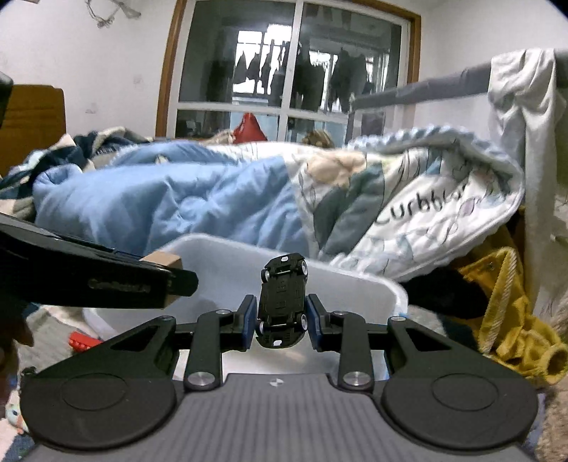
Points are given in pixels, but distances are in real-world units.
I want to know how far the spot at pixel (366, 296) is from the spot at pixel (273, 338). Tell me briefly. That's roughly 151 millimeters.
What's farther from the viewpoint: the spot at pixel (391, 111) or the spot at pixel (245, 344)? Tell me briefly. The spot at pixel (391, 111) is further away.
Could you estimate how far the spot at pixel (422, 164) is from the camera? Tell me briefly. About 339 millimeters from the camera.
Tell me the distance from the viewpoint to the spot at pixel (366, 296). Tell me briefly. Roughly 246 millimeters.
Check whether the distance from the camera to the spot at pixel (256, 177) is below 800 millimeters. Yes.
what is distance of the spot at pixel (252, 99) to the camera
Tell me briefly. Maybe 2183 millimeters.
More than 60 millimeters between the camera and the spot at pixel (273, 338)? Yes.
